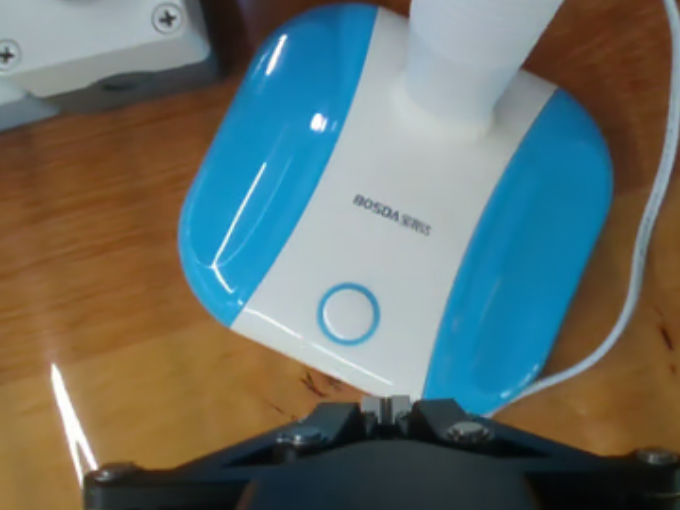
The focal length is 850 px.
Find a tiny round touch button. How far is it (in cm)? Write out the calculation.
Location: (348, 314)
Endpoints: (349, 284), (349, 344)
Size in the image = 344 - 284 = 60 px
True size ≈ 2.5 cm
Depth = focal length · true size / size in the image = 850 · 2.5 / 60 = 35.4 cm
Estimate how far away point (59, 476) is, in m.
0.375
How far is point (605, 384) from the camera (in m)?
0.386
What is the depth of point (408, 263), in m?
0.356
